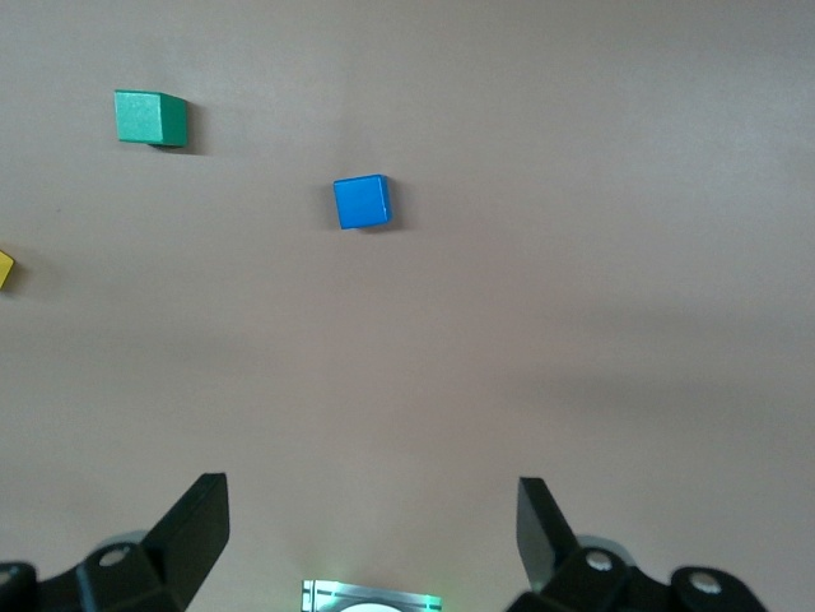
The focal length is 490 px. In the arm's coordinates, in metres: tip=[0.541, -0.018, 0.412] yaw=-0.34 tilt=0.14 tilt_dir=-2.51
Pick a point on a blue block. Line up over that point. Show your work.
Blue block: pixel (363, 203)
Spot straight below the gripper: (425, 277)
Gap right in the image ≈ -0.061 m
Gap up in the image ≈ 0.085 m
Image right, in the arm's axes = (cos(yaw), sin(yaw)) = (cos(-0.34), sin(-0.34)) = (0.943, -0.333)
Image up, in the arm's axes = (-sin(yaw), cos(yaw)) = (0.333, 0.943)
Move = gap right * image right + gap up * image up = -0.061 * (0.943, -0.333) + 0.085 * (0.333, 0.943) = (-0.029, 0.100) m
Goal = tip + move = (0.541, -0.018) + (-0.029, 0.100) = (0.512, 0.082) m
Length of the move = sqrt((-0.029)^2 + 0.100^2) = 0.104 m
Already lined up (within 0.02 m)? 0.104 >= 0.02, so no
